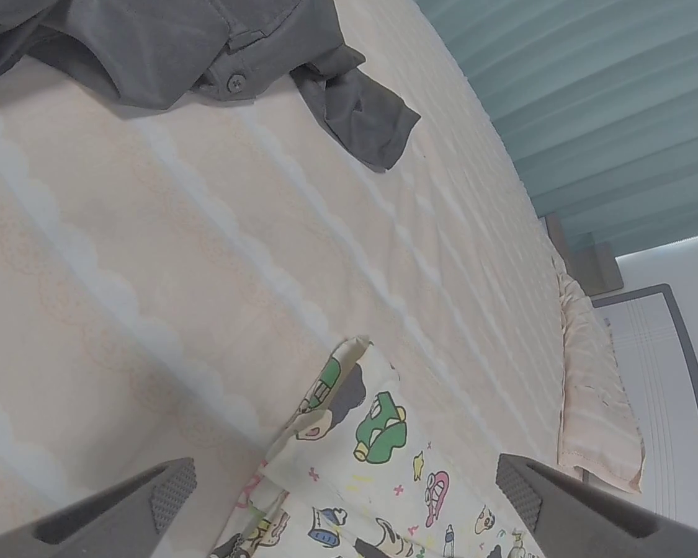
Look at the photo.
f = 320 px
Q1. From this vantage point, how far off is pixel (318, 101)?
A) 48cm
B) 27cm
C) 15cm
A1. B

Q2. Please identify which of pixel (412, 235) and pixel (510, 181) is nearest the camera.
A) pixel (510, 181)
B) pixel (412, 235)
A2. B

Q3. how far away is pixel (265, 557) from the camera in this shot
A) 12cm
B) 6cm
A3. A

